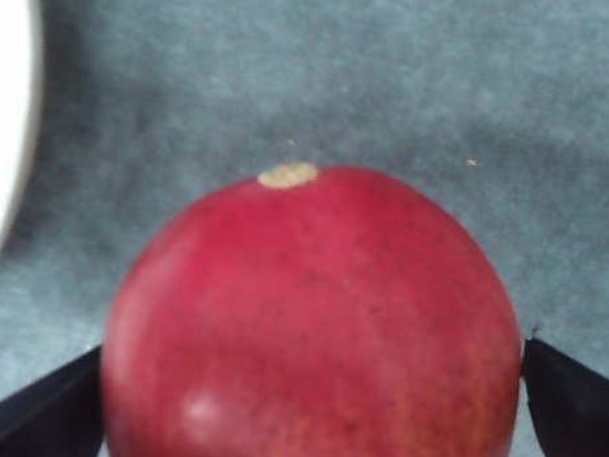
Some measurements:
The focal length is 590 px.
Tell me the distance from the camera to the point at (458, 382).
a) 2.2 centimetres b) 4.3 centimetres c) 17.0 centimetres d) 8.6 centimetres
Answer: d
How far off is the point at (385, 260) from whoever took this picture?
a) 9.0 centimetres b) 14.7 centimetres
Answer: a
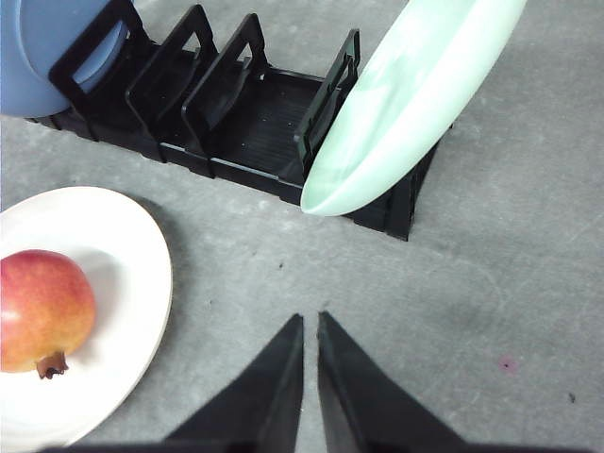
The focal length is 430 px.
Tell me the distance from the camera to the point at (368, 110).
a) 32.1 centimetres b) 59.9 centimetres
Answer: a
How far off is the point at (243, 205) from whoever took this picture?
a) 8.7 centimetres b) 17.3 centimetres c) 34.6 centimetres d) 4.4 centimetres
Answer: c
